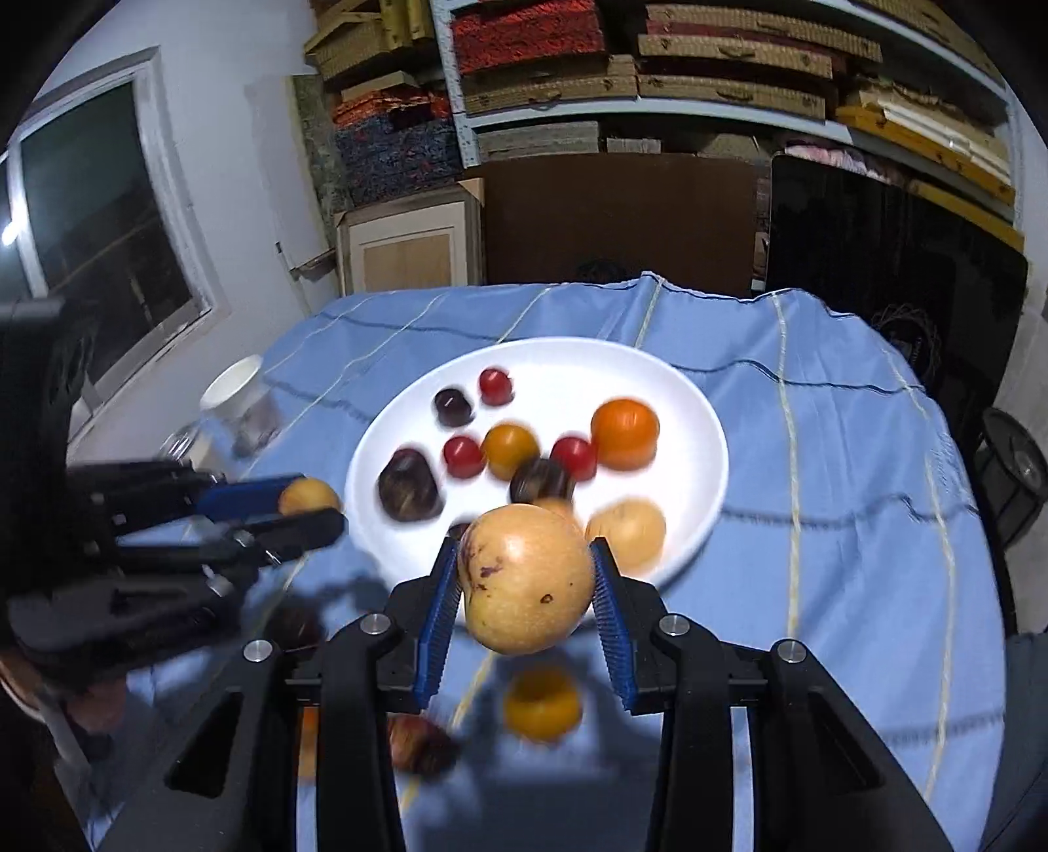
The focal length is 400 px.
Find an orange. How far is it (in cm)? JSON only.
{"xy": [623, 427], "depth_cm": 25.0}
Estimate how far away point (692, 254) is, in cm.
100.0
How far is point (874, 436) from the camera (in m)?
0.247
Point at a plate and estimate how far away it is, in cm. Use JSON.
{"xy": [562, 377], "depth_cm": 34.5}
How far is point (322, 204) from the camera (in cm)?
124.5
